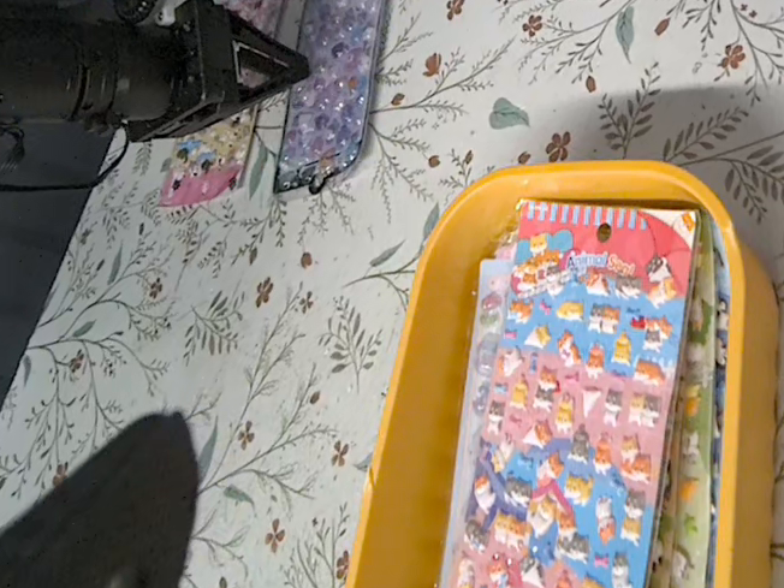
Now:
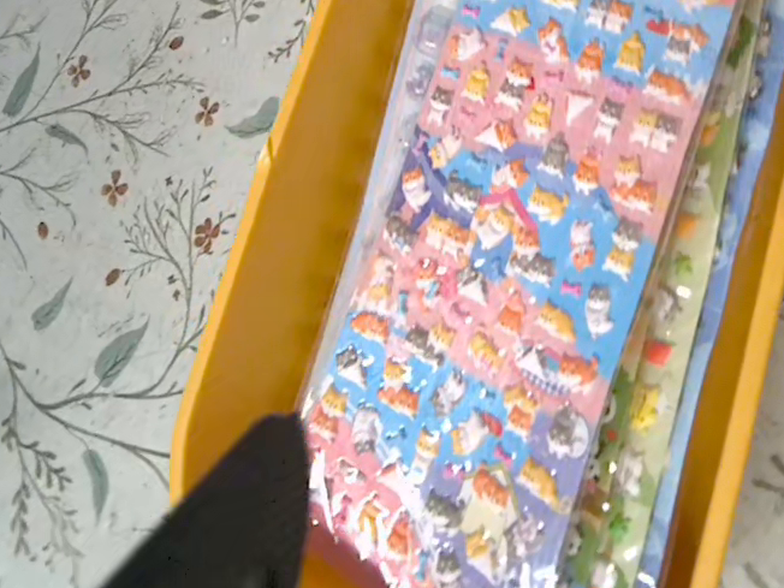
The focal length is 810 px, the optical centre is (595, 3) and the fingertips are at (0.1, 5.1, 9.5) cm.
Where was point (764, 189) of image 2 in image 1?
[731, 445]
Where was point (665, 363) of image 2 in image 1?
out of view
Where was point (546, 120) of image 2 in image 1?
[570, 416]
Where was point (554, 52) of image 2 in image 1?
[570, 357]
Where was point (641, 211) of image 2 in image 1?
[641, 481]
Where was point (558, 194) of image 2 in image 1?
[584, 478]
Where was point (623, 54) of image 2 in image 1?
[616, 350]
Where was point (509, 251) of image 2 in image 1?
[555, 536]
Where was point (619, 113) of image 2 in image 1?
[619, 400]
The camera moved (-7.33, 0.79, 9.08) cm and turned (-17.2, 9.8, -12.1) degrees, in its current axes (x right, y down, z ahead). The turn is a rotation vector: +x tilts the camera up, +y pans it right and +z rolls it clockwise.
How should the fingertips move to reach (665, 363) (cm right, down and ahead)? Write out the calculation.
In image 1: out of view, so can't triangulate
Estimated depth ≈ 23.4 cm
Right of the camera ≈ 2.0 cm
Down from the camera ≈ 9.7 cm
From the fingertips = (right, down, depth) − fingertips = (2.0, 9.7, 23.4) − (0.1, 5.1, 9.5) = (1.9, 4.6, 13.9) cm
Between the fingers? no
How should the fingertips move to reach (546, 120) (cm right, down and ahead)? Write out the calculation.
In image 1: (570, 416)
Lens distortion: small
Corrected for the turn = (570, 416) rotated by (17.2, -9.8, 12.1) degrees = (382, 124)
Disparity in x = 382 − 546 = -164 px
Pixels from centre = 382 − 595 = -213 px
Depth = (focal length × move right − pixels from centre × move ahead) / disparity = (810 × (-7.33) − (-213) × 9.08) / (-164) = (-5937.3 − (-1934.04)) / (-164) = -4003.26 / (-164) = 24.4 cm
Right of the camera ≈ -1.5 cm
Down from the camera ≈ 3.3 cm
From the fingertips = (right, down, depth) − fingertips = (-1.5, 3.3, 24.4) − (0.1, 5.1, 9.5) = (-1.6, -1.8, 14.9) cm
Between the fingers? no
